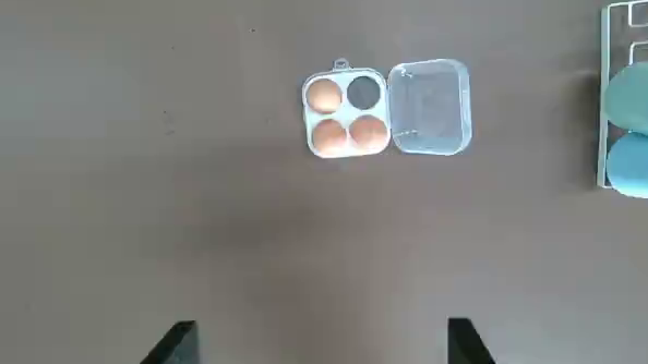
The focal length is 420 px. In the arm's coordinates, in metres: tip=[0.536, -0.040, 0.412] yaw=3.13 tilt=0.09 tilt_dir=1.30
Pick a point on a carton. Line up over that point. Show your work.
Carton: pixel (349, 111)
Where the gripper would land: (351, 157)
Error right in the image ≈ -0.002 m
Error up in the image ≈ 0.055 m
Image right, in the arm's axes = (cos(yaw), sin(yaw)) = (cos(3.13), sin(3.13)) = (-1.000, 0.012)
Image up, in the arm's axes = (-sin(yaw), cos(yaw)) = (-0.012, -1.000)
Move = error right × image right + error up × image up = -0.002 × (-1.000, 0.012) + 0.055 × (-0.012, -1.000) = (0.001, -0.055) m
Goal = tip + move = (0.536, -0.040) + (0.001, -0.055) = (0.537, -0.095) m
Length of the move = √(0.001² + (-0.055)²) = 0.055 m
Lined up before the move (within 0.02 m)? 0.055 ≥ 0.02, so no
